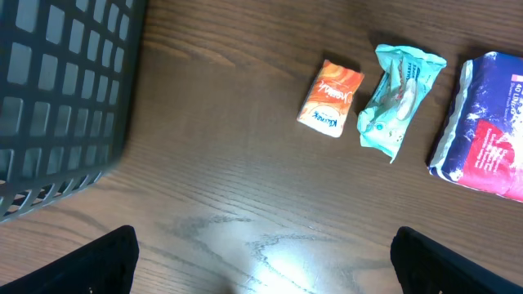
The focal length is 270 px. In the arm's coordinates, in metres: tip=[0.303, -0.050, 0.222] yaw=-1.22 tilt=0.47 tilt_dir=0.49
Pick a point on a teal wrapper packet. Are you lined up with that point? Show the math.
Teal wrapper packet: pixel (413, 66)
Going straight down, the gripper lands at: (276, 176)
Gap right in the image ≈ 0.141 m
Gap up in the image ≈ 0.120 m
Image right, in the arm's axes = (cos(yaw), sin(yaw)) = (cos(-1.22), sin(-1.22)) = (0.344, -0.939)
Image up, in the arm's axes = (-sin(yaw), cos(yaw)) = (0.939, 0.344)
Move = gap right × image right + gap up × image up = 0.141 × (0.344, -0.939) + 0.120 × (0.939, 0.344) = (0.161, -0.091) m
Target = tip + move = (0.303, -0.050) + (0.161, -0.091) = (0.464, -0.141) m
Length of the move = √(0.161² + (-0.091)²) = 0.185 m
Lined up (within 0.02 m)? 0.185 ≥ 0.02, so no
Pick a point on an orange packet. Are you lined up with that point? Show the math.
Orange packet: pixel (324, 113)
Going straight down, the gripper lands at: (276, 176)
Gap right in the image ≈ 0.051 m
Gap up in the image ≈ 0.073 m
Image right, in the arm's axes = (cos(yaw), sin(yaw)) = (cos(-1.22), sin(-1.22)) = (0.344, -0.939)
Image up, in the arm's axes = (-sin(yaw), cos(yaw)) = (0.939, 0.344)
Move = gap right × image right + gap up × image up = 0.051 × (0.344, -0.939) + 0.073 × (0.939, 0.344) = (0.086, -0.023) m
Target = tip + move = (0.303, -0.050) + (0.086, -0.023) = (0.389, -0.073) m
Length of the move = √(0.086² + (-0.023)²) = 0.089 m
Lined up (within 0.02 m)? 0.089 ≥ 0.02, so no
